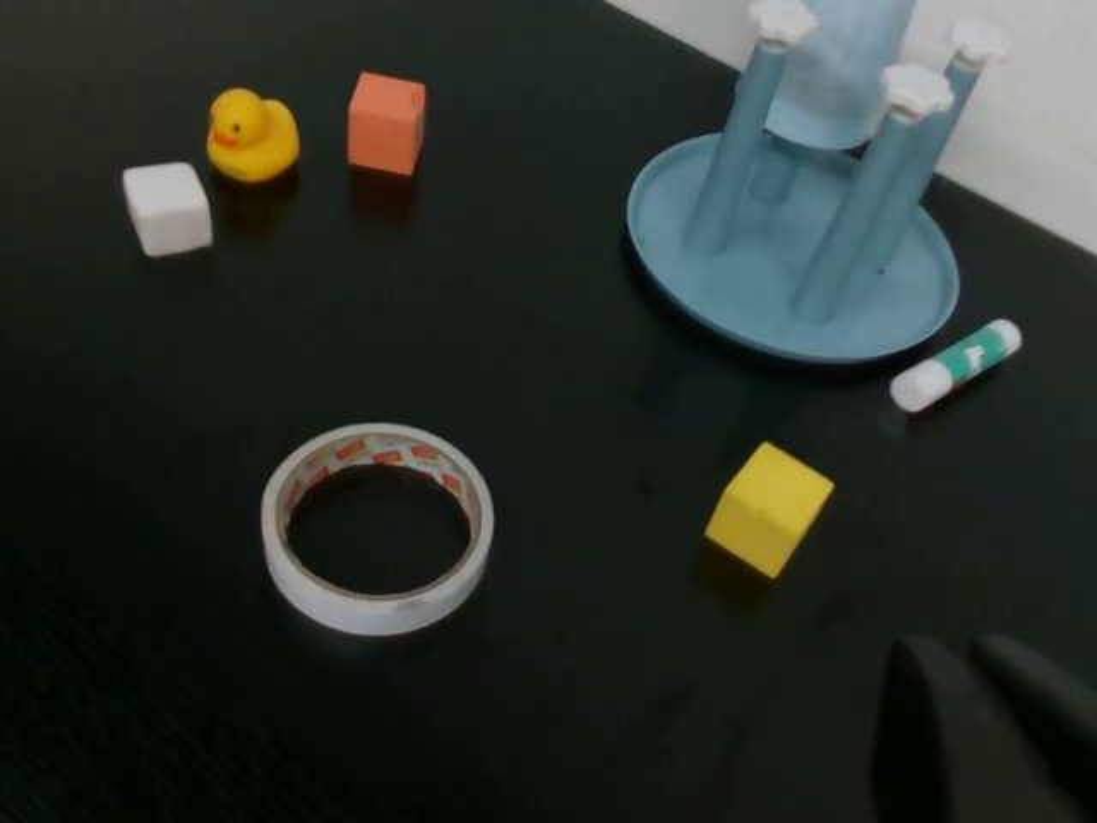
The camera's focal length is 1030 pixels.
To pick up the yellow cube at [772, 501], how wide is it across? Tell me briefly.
Probably around 34 mm.
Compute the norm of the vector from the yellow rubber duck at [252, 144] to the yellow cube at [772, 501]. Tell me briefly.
Straight line: 305 mm.
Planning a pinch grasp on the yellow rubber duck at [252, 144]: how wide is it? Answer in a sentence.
My estimate is 43 mm.
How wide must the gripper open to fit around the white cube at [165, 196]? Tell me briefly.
About 33 mm across.
